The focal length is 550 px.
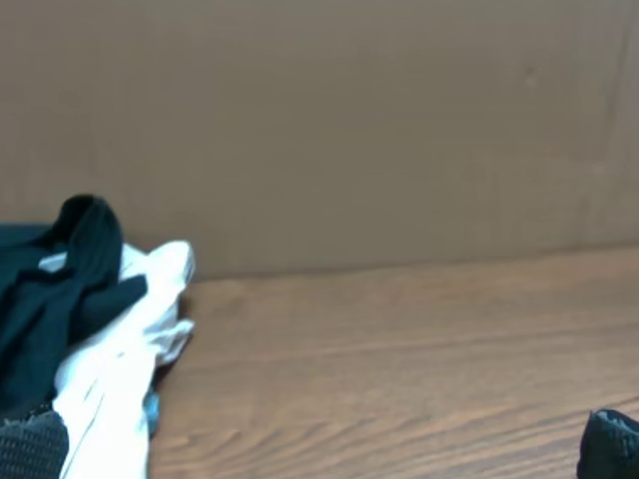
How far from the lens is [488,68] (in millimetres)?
550

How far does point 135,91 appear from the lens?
1.765ft

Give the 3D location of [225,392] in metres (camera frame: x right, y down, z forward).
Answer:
(-0.079, 0.128, 0.459)

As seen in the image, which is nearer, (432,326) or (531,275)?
(432,326)

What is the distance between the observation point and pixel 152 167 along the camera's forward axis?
579 mm

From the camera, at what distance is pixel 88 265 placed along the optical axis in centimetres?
46.9

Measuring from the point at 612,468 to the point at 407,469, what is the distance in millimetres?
312

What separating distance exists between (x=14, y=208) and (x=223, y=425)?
0.36 m

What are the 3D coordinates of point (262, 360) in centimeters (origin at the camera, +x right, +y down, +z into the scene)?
(-5.2, 10.9, 49.9)

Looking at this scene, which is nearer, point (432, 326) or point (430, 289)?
point (432, 326)

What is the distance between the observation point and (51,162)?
22.42 inches

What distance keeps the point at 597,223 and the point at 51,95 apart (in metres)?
0.62

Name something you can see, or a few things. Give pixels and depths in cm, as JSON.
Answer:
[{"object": "brown cardboard wall", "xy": [371, 85], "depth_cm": 54.9}]

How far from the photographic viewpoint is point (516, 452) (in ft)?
1.25

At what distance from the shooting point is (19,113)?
542 millimetres

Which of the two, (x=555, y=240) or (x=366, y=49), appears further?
(x=555, y=240)

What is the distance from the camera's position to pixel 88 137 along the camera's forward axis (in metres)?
0.56

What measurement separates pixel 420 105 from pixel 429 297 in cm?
20.2
